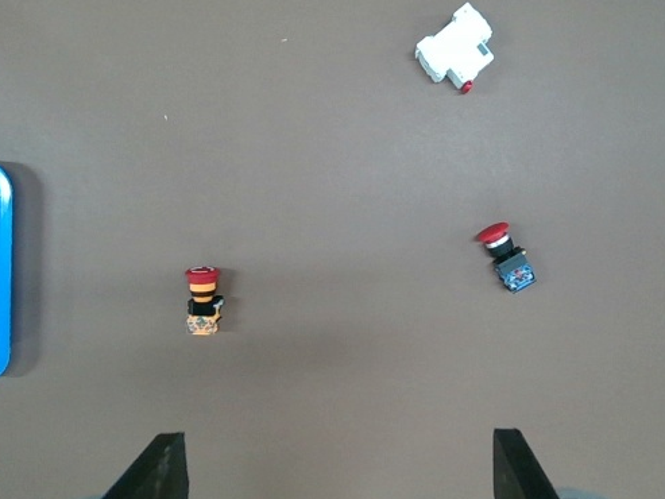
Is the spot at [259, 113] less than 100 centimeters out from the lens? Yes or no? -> yes
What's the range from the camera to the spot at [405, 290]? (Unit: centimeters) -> 63.2 centimeters
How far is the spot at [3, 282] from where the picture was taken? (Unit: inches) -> 25.2 inches
